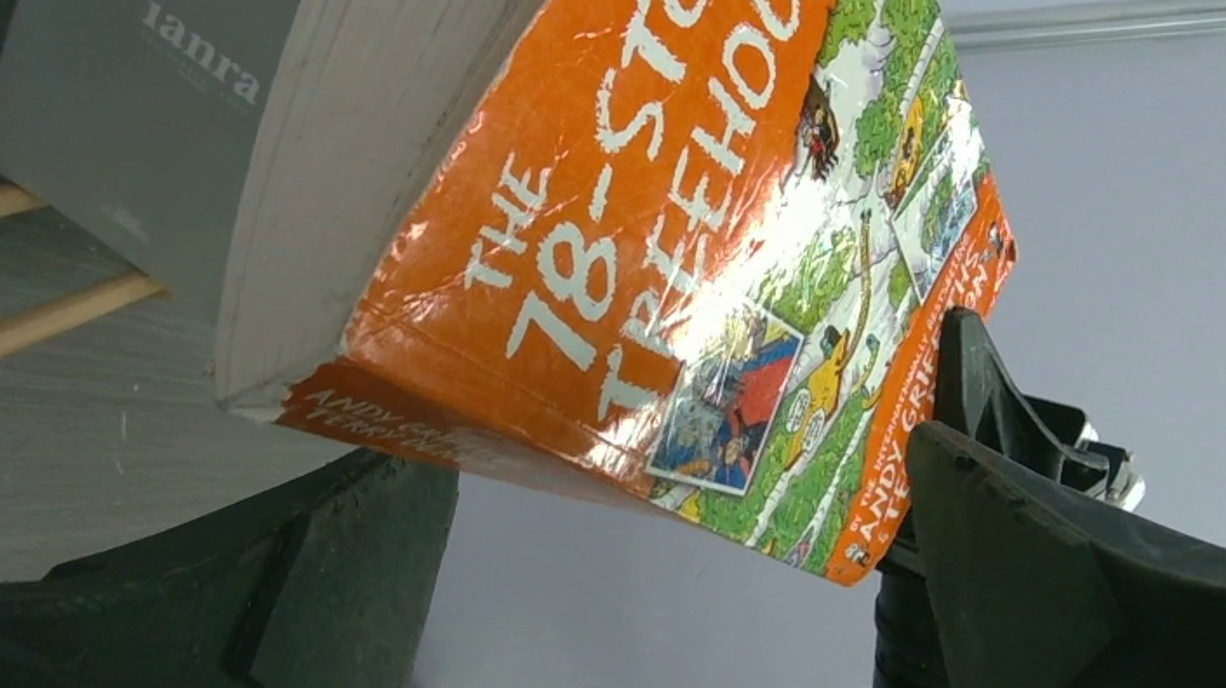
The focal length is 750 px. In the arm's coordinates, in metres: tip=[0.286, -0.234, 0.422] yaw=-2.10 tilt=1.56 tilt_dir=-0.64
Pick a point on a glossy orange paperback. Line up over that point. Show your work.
Glossy orange paperback: at (705, 226)
Spot straight below the gripper: (679, 433)
Error right in the picture ≈ -0.046 m (measured parallel to the ground, though from here the point appears right of the landing spot)
Error up in the picture ≈ 0.011 m
Picture right, in the arm's axes = (cos(yaw), sin(yaw)) = (cos(-2.10), sin(-2.10)) = (-0.505, -0.863)
Picture up, in the arm's axes = (-sin(yaw), cos(yaw)) = (0.863, -0.505)
Move = error right * picture right + error up * picture up = -0.046 * (-0.505, -0.863) + 0.011 * (0.863, -0.505) = (0.033, 0.034) m
New position = tip + move = (0.286, -0.234) + (0.033, 0.034) = (0.319, -0.200) m
Length of the move = sqrt(0.033^2 + 0.034^2) = 0.047 m
Lined up already (within 0.02 m)? 0.047 >= 0.02, so no
